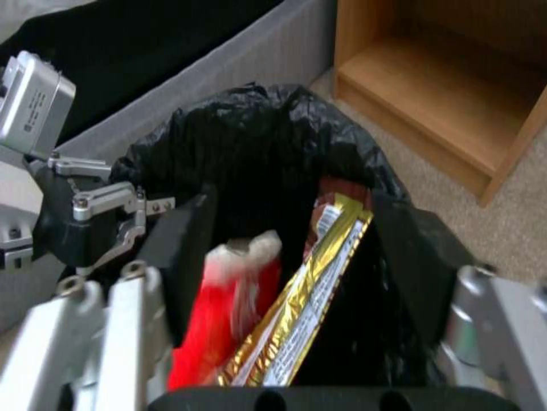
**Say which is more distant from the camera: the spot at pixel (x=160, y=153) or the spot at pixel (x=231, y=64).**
The spot at pixel (x=231, y=64)

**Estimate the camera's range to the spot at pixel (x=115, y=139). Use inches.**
About 17.9 inches

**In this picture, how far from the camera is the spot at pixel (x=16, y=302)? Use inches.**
About 19.0 inches

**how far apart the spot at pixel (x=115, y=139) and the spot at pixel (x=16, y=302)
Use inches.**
About 11.1 inches

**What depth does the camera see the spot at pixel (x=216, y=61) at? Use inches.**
About 21.0 inches

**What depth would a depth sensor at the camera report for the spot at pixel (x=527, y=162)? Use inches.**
About 23.1 inches

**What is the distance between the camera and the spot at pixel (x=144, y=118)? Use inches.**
About 18.6 inches

